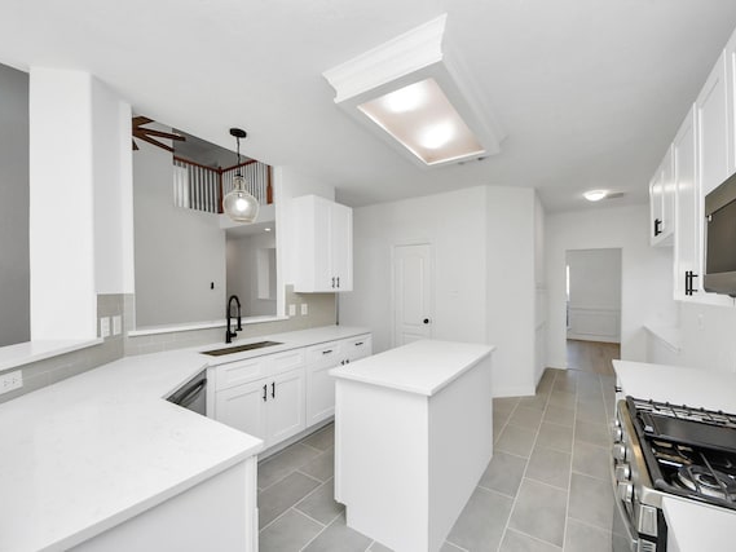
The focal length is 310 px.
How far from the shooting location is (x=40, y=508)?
776 millimetres

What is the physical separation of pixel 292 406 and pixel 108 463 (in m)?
1.90

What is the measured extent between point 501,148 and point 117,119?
9.62ft

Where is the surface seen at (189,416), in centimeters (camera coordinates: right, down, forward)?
(-70, 56, 128)

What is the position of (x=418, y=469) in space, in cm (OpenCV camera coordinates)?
(26, 98, 157)

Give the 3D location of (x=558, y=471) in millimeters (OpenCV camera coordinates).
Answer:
(1480, 1509, 2327)

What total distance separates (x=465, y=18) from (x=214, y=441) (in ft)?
6.61

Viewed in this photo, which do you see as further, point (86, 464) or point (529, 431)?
point (529, 431)

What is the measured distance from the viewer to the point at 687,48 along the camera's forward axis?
1516mm

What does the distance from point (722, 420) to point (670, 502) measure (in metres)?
0.73

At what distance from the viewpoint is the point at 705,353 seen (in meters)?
2.38

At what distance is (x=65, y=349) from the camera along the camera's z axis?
1.70 meters

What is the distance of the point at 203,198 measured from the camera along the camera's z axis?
18.0 ft

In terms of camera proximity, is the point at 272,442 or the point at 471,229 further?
the point at 471,229

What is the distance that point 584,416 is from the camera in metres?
3.24

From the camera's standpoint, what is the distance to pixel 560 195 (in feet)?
13.9

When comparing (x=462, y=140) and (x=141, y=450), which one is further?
(x=462, y=140)

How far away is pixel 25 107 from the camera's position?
100 inches

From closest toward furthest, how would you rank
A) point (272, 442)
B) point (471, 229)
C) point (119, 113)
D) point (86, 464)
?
point (86, 464) < point (119, 113) < point (272, 442) < point (471, 229)

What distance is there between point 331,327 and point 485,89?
289 cm

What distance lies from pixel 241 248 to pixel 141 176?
9.65ft

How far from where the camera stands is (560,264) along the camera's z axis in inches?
204

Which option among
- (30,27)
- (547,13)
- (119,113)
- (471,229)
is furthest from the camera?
(471,229)
